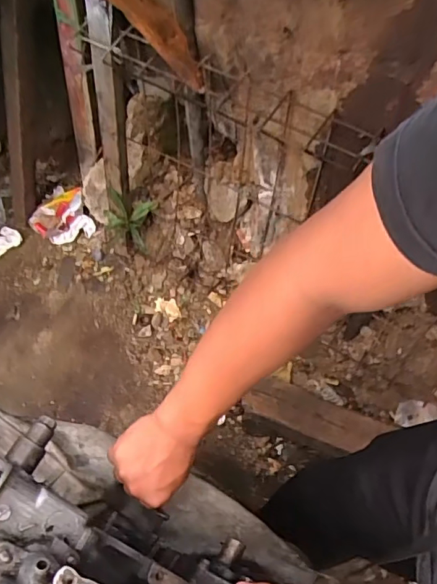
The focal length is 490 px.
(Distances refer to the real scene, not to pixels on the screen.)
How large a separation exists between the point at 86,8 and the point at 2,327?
2.650 ft

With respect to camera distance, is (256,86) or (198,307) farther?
(198,307)

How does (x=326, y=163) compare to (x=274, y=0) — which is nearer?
(x=274, y=0)

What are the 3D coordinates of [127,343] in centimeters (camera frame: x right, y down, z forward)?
(-25.8, 14.9, 135.8)

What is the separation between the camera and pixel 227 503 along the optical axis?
644 millimetres

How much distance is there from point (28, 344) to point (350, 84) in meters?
0.989

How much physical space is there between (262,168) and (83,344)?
0.663 m

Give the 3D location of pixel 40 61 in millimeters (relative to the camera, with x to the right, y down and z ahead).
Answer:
(-478, -598, 1387)

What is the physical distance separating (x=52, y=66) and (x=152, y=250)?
571 mm

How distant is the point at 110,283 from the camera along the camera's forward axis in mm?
1435

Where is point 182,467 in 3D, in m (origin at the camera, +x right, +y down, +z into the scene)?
(-0.037, 0.179, 0.481)

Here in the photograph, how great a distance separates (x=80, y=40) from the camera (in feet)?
3.373

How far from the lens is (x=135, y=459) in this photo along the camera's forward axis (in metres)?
0.483

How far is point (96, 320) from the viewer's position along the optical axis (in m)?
1.387

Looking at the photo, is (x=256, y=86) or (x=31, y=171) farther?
(x=31, y=171)

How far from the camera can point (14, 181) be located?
1.560 meters

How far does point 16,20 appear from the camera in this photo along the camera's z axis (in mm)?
1181

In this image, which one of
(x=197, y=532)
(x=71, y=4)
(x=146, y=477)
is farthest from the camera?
(x=71, y=4)

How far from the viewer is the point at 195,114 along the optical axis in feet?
3.704

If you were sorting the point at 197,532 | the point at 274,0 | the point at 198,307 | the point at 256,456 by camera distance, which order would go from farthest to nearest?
the point at 198,307, the point at 256,456, the point at 274,0, the point at 197,532

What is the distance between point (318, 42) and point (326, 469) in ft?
2.168

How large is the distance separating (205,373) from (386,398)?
100.4 centimetres

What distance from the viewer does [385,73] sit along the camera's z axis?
2.716ft
